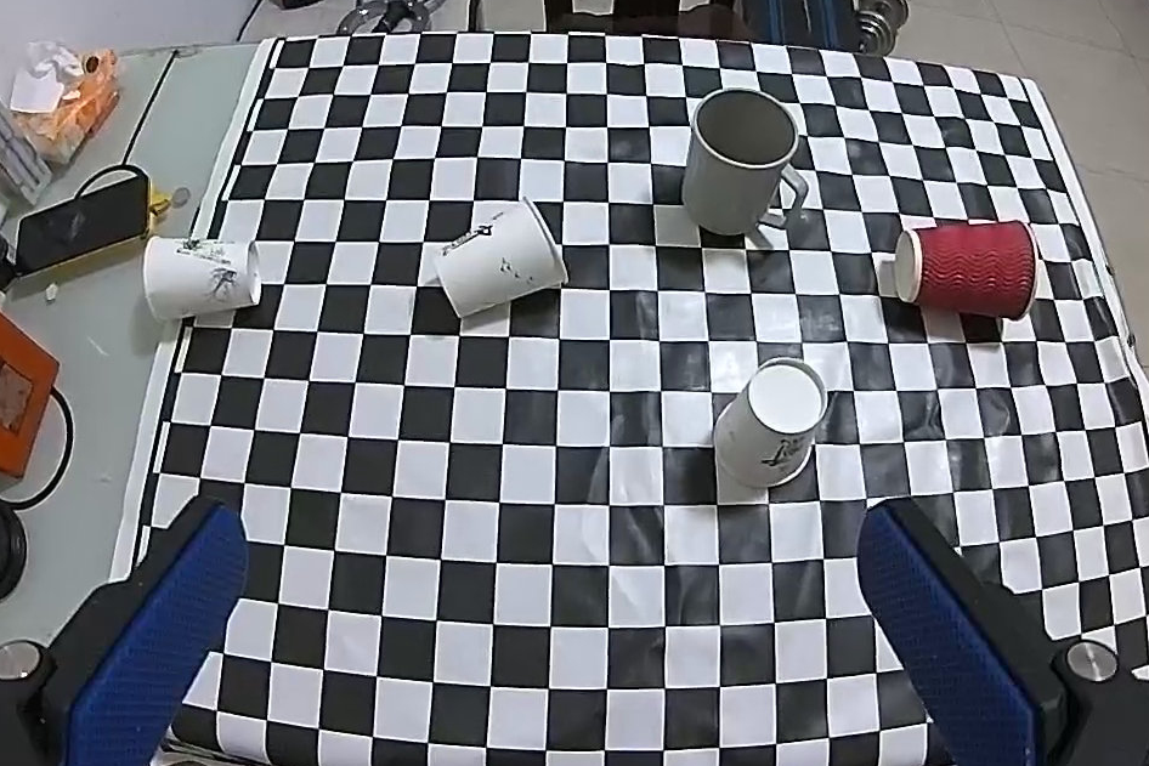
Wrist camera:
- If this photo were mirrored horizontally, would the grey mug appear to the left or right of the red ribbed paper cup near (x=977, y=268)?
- right
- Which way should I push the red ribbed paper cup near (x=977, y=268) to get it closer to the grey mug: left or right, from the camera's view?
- left
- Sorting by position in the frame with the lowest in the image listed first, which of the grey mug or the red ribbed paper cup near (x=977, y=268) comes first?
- the red ribbed paper cup
